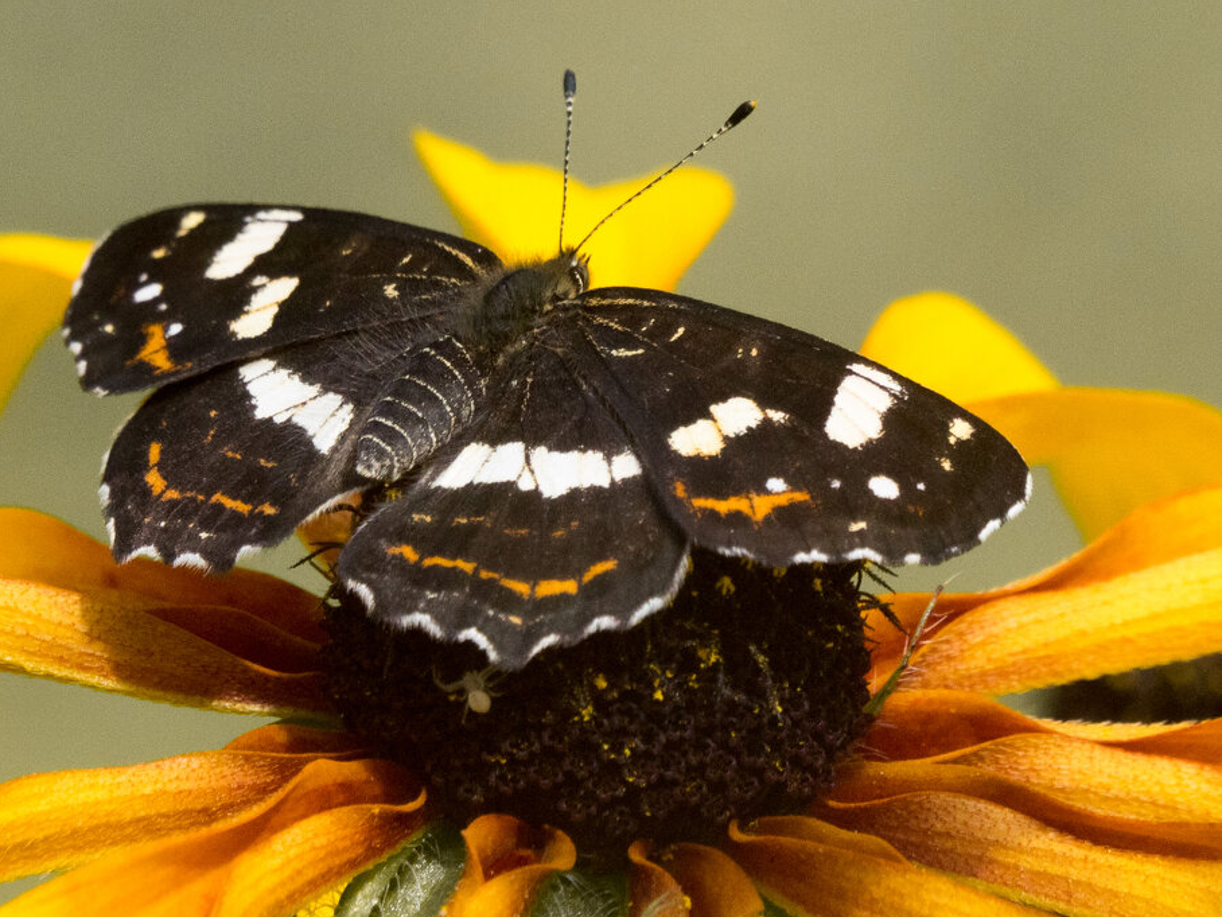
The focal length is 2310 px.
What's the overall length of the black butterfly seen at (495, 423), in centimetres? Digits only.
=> 3.6
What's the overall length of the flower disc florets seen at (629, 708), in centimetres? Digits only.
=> 1.8
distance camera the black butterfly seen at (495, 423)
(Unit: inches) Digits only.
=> 3.4
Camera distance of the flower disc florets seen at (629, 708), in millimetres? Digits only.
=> 82
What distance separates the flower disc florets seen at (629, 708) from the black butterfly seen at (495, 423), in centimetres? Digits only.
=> 1.2
